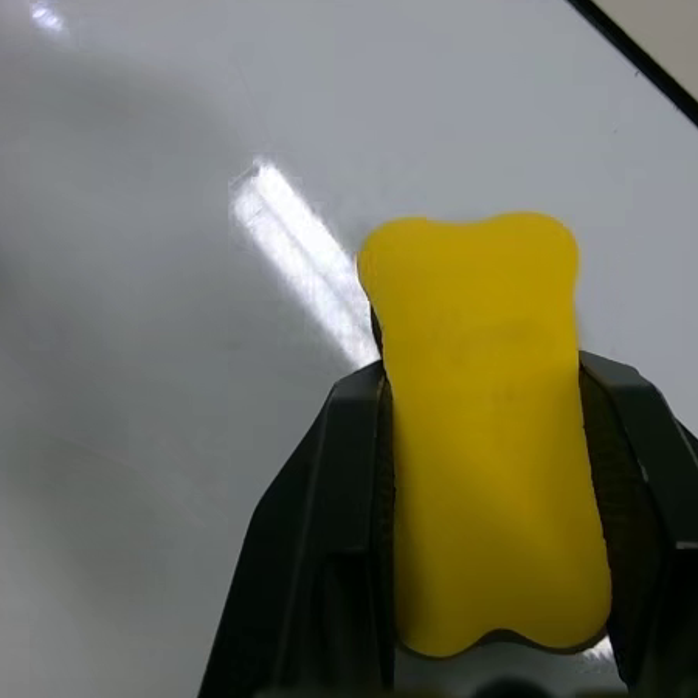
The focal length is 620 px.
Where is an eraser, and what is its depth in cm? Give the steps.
Location: (487, 421)
Opposite edges: (464, 224), (505, 629)
Size in the image = √((505 − 464)² + (629 − 224)²) = 407 px
Real size ≈ 6.0 cm
Distance from the camera = focal length × real size ÷ size in the image = 620 × 6.0 ÷ 407 = 9.1 cm
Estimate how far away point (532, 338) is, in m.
0.090
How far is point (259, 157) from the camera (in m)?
0.130
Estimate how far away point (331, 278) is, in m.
0.123
